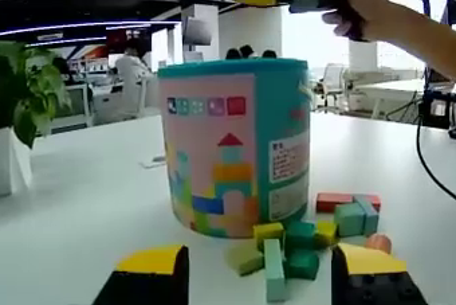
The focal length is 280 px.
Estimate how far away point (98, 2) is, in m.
5.23
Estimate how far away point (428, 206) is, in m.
0.35
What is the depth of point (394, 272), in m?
0.08
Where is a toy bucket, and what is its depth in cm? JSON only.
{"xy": [236, 114], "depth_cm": 28.6}
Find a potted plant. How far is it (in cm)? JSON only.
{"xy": [10, 93], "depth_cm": 35.1}
